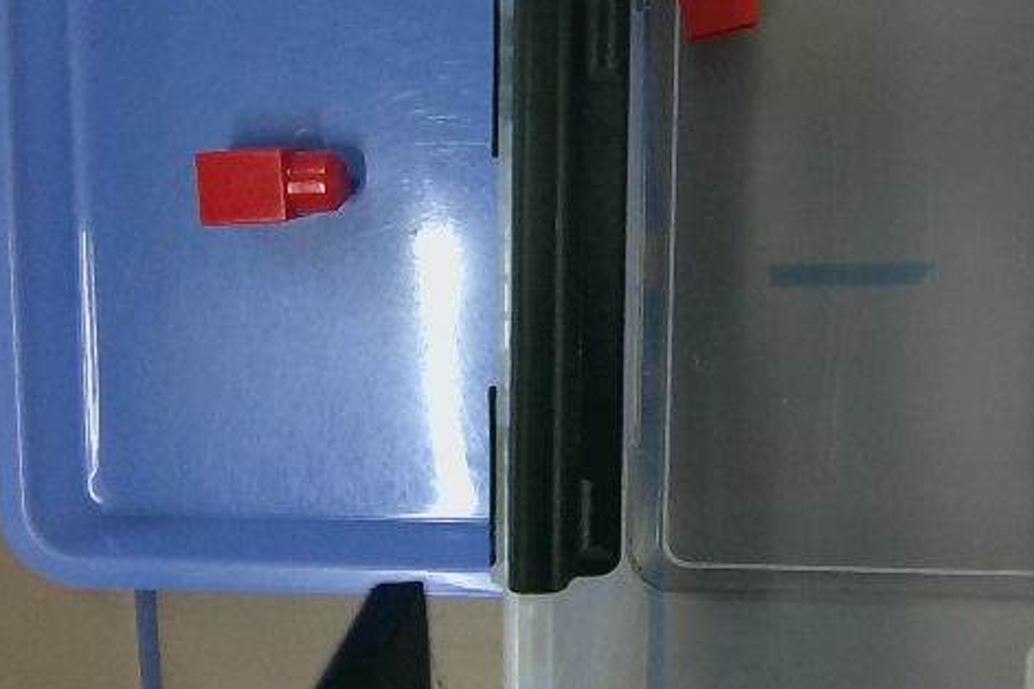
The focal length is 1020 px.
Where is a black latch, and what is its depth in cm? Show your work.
Pixel: (569, 31)
Opposite edges: (510, 275), (624, 275)
Apparent size = 624 − 510 = 114 px
Real size ≈ 3.3 cm
Depth = focal length × real size / apparent size = 1020 × 3.3 / 114 = 29.5 cm
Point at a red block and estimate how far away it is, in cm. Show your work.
Pixel: (273, 185)
Opposite edges: (271, 147), (276, 220)
Apparent size = √((276 − 271)² + (220 − 147)²) = 73 px
Real size ≈ 3.0 cm
Depth = focal length × real size / apparent size = 1020 × 3.0 / 73 = 41.9 cm
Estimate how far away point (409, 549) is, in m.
0.46
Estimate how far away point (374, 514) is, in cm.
46.9
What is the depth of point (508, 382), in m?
0.29
